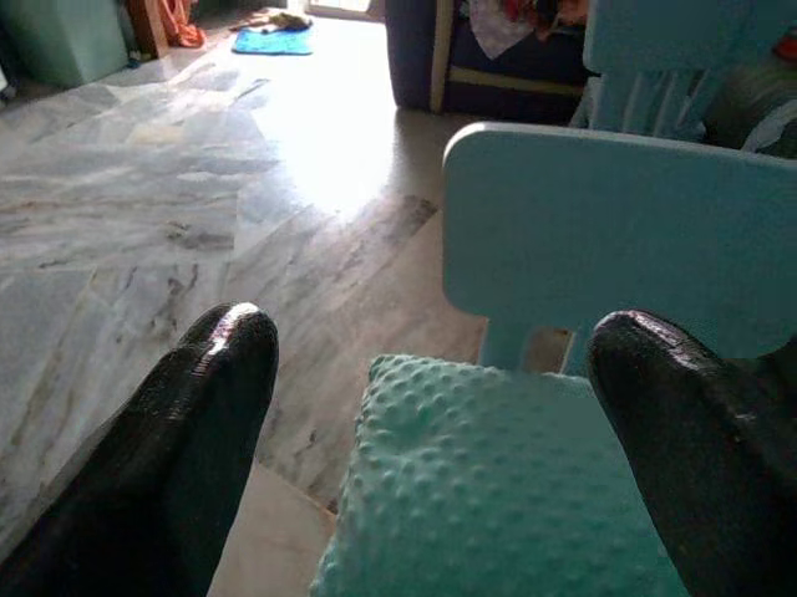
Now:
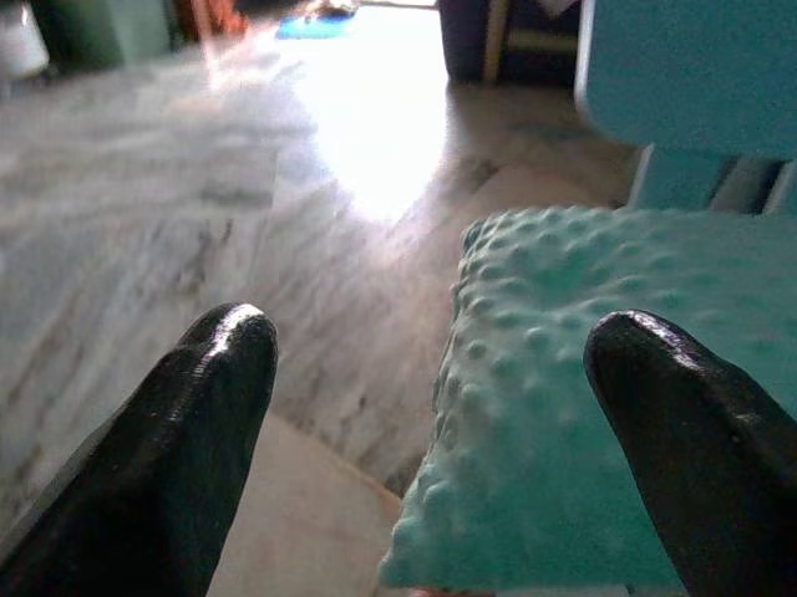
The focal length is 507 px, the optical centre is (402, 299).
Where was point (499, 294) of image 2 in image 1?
[375, 441]
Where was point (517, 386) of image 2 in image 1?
[374, 510]
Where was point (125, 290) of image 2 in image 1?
[105, 337]
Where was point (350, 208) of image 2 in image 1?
[304, 252]
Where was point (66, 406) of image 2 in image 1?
[63, 446]
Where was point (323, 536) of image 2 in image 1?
[280, 550]
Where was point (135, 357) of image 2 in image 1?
[119, 401]
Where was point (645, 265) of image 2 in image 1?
[458, 426]
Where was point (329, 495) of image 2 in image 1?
[285, 516]
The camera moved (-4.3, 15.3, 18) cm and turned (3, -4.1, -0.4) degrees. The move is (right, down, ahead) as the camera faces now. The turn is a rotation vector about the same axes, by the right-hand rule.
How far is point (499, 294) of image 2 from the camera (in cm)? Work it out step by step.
Same point in image 1: (375, 441)
Lens distortion: small
Corrected for the turn = (375, 441) rotated by (-3, 4.1, 0.4) degrees = (410, 470)
Parallax in y = 470 − 294 = 176 px
Pixels from centre = 470 − 299 = 171 px
Depth = (focal length × move down − pixels from centre × move ahead) ÷ parallax = (507 × 15.3 − 171 × 18) ÷ 176 = (7757.1 − 3078) ÷ 176 = 4679.1 ÷ 176 = 26.6 cm
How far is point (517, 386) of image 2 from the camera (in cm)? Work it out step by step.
Same point in image 1: (374, 510)
Lens distortion: small
Corrected for the turn = (374, 510) rotated by (-3, 4.1, 0.4) degrees = (408, 541)
Parallax in y = 541 − 386 = 155 px
Pixels from centre = 541 − 299 = 242 px
Depth = (focal length × move down − pixels from centre × move ahead) ÷ parallax = (507 × 15.3 − 242 × 18) ÷ 155 = (7757.1 − 4356) ÷ 155 = 3401.1 ÷ 155 = 21.9 cm
